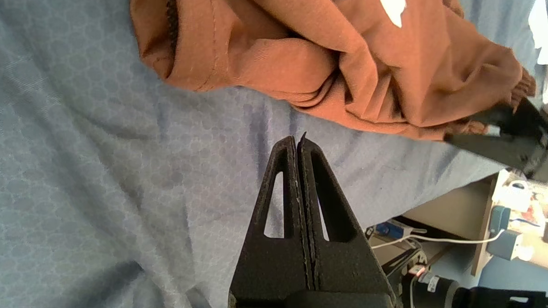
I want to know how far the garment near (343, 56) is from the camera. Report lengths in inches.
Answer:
~7.6 in.
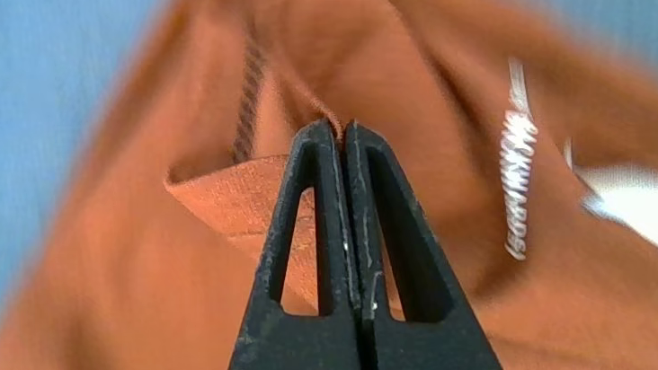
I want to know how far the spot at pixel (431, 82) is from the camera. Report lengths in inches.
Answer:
~8.2 in.
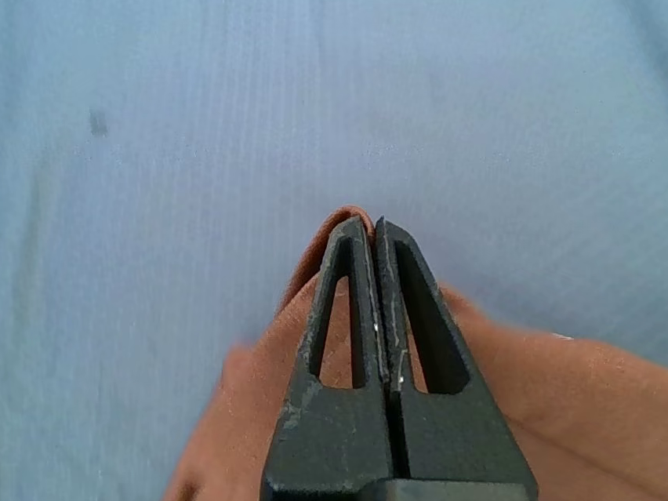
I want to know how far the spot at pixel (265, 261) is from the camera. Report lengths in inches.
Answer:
~9.7 in.
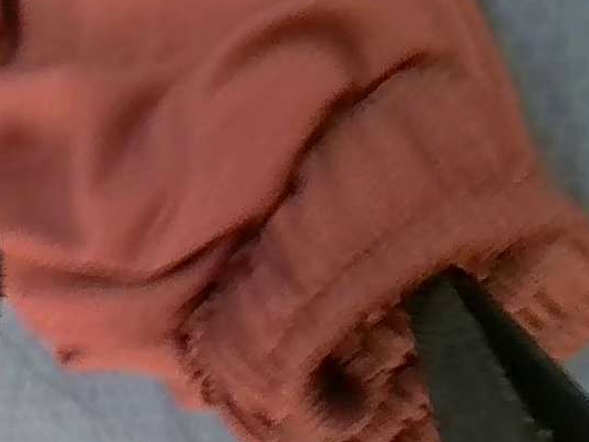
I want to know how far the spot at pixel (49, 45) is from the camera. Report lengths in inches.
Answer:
~7.2 in.
